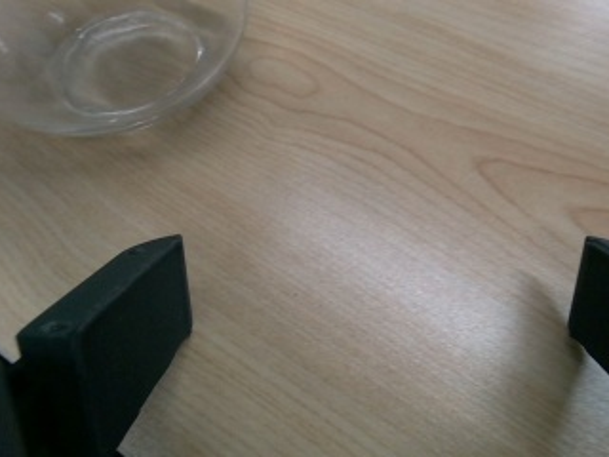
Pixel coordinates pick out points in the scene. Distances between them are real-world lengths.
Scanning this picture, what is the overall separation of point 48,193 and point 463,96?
12.4 cm

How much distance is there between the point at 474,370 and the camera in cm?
9.1

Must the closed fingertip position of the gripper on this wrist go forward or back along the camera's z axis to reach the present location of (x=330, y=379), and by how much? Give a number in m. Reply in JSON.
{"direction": "back", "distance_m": 0.018}

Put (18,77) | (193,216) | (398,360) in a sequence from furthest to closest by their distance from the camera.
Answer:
(18,77)
(193,216)
(398,360)

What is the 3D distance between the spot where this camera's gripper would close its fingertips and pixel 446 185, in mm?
27

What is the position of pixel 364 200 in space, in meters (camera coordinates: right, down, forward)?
(0.017, -0.007, 0.112)

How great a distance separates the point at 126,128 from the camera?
126mm

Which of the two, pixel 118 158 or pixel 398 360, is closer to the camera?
pixel 398 360

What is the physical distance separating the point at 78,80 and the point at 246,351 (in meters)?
0.102

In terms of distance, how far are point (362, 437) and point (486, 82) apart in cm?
10.9

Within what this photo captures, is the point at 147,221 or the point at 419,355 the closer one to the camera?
the point at 419,355

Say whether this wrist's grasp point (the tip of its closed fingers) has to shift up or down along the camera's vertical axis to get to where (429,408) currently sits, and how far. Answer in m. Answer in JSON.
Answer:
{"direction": "down", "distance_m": 0.033}

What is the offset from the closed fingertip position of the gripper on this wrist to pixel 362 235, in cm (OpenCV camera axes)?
(-0.4, -0.5, -0.3)

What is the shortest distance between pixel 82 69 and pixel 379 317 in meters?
0.121

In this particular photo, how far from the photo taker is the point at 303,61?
0.443ft

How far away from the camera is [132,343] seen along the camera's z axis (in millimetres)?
69

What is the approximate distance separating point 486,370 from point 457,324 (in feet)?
0.038

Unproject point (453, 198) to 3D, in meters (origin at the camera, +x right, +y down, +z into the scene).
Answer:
(0.041, -0.008, 0.110)

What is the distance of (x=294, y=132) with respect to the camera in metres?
0.123

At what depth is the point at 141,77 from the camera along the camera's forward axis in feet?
0.446

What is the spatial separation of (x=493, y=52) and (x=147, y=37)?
0.116 meters

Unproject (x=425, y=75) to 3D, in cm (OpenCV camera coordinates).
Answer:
(3.9, -4.9, 13.0)

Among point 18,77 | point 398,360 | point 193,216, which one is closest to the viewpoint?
point 398,360

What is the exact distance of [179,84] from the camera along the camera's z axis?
13.4 centimetres

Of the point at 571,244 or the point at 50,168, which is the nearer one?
the point at 571,244

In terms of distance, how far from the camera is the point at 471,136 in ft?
0.389

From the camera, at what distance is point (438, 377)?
9.1 cm
